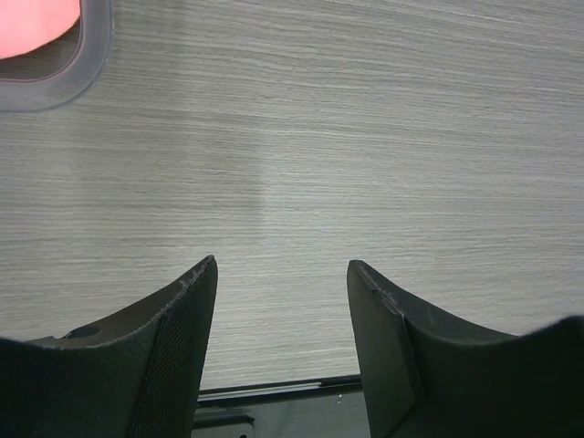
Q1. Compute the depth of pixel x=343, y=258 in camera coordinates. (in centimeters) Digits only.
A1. 31.5

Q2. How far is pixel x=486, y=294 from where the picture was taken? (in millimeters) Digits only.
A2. 364

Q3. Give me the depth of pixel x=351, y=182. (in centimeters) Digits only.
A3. 30.2

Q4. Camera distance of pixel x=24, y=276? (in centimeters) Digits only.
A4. 25.4

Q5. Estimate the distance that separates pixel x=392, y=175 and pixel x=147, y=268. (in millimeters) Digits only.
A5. 215

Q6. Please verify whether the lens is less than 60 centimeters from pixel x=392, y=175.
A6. yes

